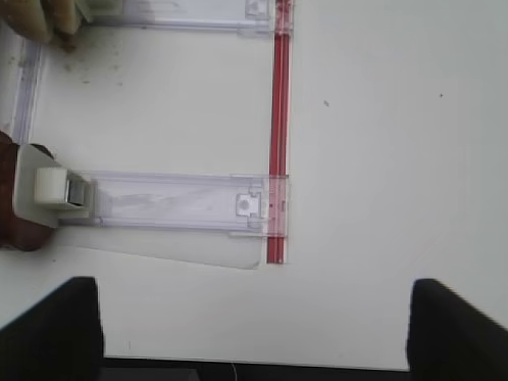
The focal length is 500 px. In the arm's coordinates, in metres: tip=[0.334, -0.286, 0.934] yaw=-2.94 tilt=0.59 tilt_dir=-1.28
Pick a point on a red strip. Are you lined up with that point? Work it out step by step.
Red strip: pixel (281, 61)
Spot straight below the gripper: (270, 297)
Error right in the picture ~ 0.008 m
Error up in the picture ~ 0.152 m
Picture right, in the arm's axes = (cos(yaw), sin(yaw)) = (cos(-2.94), sin(-2.94)) = (-0.980, -0.200)
Picture up, in the arm's axes = (-sin(yaw), cos(yaw)) = (0.200, -0.980)
Move = error right * picture right + error up * picture up = 0.008 * (-0.980, -0.200) + 0.152 * (0.200, -0.980) = (0.023, -0.151) m
Target = tip + move = (0.334, -0.286) + (0.023, -0.151) = (0.357, -0.437) m
Length of the move = sqrt(0.023**2 + (-0.151)**2) = 0.153 m
Lined up (within 0.02 m)? 0.153 >= 0.02, so no
